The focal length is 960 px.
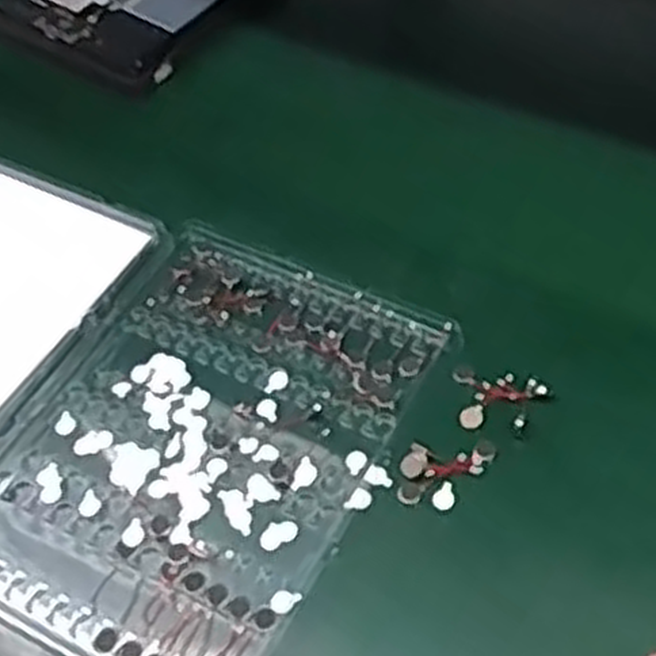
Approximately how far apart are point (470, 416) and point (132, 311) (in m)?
0.183

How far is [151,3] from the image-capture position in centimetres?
65.4

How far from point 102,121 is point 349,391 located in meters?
0.279

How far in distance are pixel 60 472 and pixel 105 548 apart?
1.85 inches

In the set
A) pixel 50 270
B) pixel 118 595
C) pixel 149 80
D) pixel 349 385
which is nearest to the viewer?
pixel 118 595

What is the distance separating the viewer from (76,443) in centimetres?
47.1

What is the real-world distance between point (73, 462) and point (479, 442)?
18.9 centimetres

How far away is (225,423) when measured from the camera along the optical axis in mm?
464

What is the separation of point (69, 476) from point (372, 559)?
14.7 centimetres

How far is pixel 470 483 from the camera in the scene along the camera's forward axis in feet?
1.400

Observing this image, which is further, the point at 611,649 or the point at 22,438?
the point at 22,438

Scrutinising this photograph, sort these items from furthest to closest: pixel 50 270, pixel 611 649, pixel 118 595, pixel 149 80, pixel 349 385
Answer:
1. pixel 50 270
2. pixel 149 80
3. pixel 349 385
4. pixel 118 595
5. pixel 611 649

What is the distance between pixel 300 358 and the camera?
481 millimetres

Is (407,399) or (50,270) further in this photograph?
(50,270)

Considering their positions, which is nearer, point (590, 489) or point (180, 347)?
point (590, 489)

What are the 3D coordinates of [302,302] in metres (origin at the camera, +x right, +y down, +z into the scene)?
(-0.012, -0.013, 0.498)

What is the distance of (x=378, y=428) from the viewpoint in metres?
0.450

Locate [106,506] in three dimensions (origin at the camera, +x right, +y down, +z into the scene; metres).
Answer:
(-0.097, 0.079, 0.446)

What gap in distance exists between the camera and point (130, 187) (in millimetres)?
635

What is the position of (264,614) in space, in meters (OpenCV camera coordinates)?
(-0.025, 0.118, 0.406)

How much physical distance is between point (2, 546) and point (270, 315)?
6.35 inches

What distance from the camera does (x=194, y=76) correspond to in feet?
2.112

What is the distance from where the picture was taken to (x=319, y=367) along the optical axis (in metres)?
0.475
